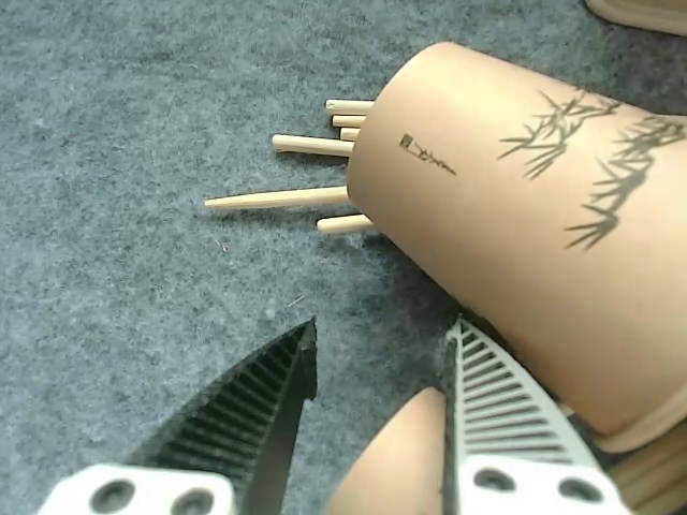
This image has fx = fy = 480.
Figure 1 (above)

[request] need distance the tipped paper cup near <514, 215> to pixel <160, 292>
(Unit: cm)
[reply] about 13.0 centimetres
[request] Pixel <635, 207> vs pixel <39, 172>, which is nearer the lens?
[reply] pixel <635, 207>
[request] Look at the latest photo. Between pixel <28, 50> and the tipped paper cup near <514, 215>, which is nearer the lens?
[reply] the tipped paper cup near <514, 215>
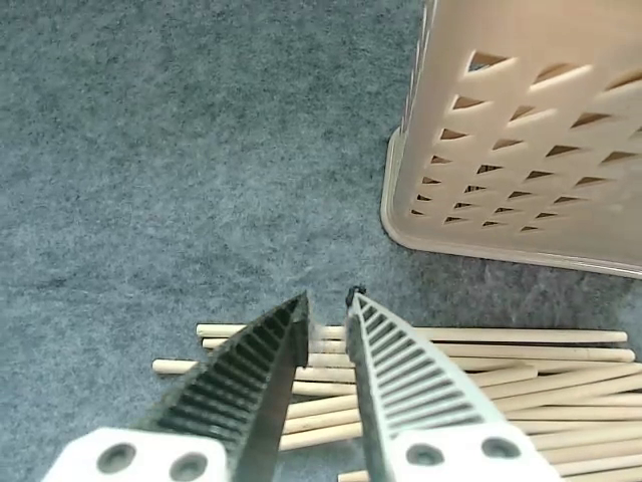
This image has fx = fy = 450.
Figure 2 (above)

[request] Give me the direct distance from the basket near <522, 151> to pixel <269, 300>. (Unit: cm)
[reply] about 13.0 centimetres
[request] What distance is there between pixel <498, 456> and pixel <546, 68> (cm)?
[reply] about 8.4 centimetres
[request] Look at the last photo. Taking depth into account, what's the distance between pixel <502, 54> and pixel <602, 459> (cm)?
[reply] about 16.5 centimetres
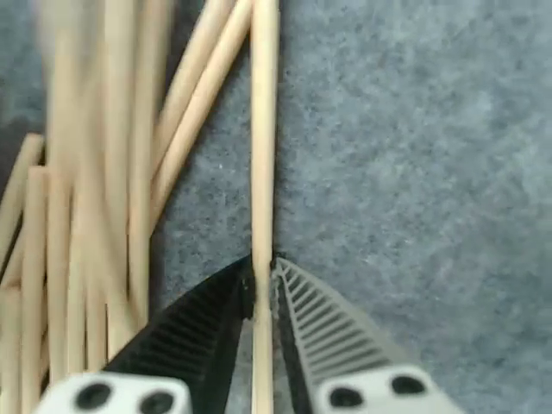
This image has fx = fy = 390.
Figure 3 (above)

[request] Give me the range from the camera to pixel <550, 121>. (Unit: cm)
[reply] about 9.8 centimetres
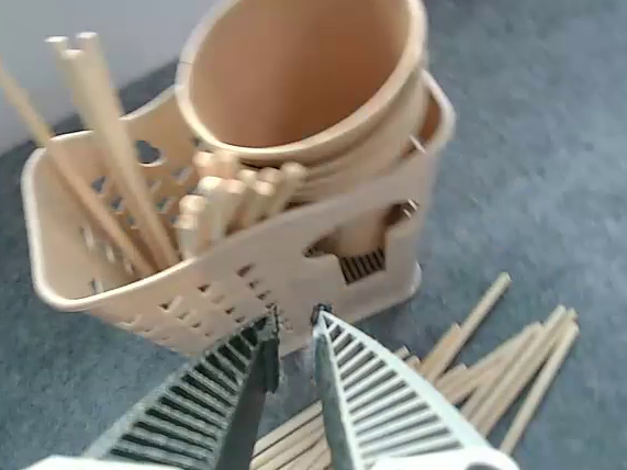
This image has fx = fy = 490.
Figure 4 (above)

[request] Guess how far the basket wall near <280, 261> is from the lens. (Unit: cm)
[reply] about 19.3 centimetres
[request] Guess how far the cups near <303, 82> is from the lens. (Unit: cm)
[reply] about 20.0 centimetres
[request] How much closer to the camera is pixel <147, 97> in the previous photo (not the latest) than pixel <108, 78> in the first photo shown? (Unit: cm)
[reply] 10.6 centimetres
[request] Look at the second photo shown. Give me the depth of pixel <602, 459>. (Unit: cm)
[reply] about 17.8 centimetres
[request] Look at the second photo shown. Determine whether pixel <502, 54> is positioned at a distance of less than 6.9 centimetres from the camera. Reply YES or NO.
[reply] NO
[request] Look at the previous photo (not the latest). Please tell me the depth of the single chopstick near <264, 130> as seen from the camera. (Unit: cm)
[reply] about 10.0 centimetres
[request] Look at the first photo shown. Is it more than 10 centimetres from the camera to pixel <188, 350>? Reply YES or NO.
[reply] YES
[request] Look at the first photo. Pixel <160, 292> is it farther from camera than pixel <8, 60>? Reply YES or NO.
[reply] NO
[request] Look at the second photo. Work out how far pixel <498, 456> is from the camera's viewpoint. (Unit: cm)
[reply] about 7.5 centimetres
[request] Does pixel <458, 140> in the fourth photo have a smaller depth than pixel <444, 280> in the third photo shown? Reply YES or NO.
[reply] NO
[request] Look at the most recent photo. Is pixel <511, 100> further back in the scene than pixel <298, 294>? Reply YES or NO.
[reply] YES
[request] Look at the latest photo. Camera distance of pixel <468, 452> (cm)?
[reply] about 7.9 centimetres
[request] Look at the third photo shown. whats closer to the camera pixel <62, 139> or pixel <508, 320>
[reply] pixel <62, 139>
